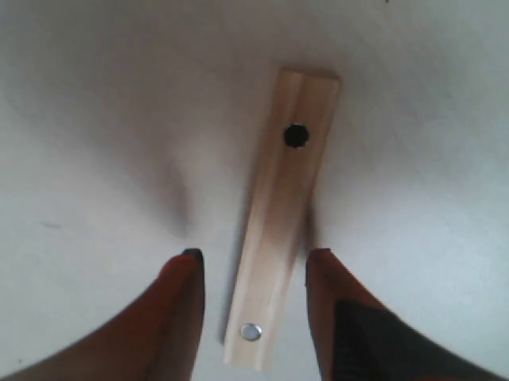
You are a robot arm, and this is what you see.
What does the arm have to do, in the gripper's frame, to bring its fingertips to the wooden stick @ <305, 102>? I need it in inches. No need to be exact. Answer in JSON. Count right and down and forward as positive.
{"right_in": 1, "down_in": -2, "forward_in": 1}
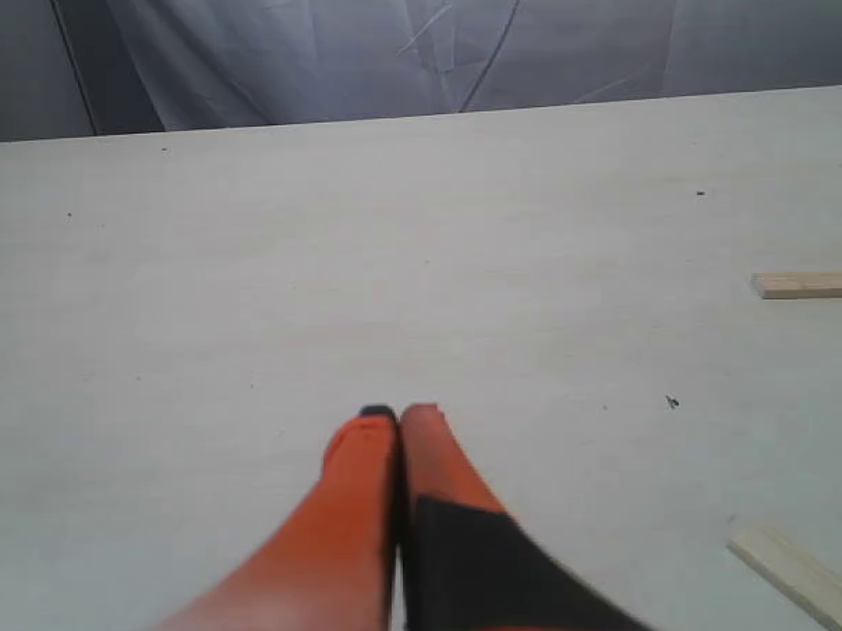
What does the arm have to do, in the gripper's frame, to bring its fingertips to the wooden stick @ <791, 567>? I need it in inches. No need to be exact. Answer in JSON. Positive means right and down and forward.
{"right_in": 6, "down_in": 5, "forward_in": 5}
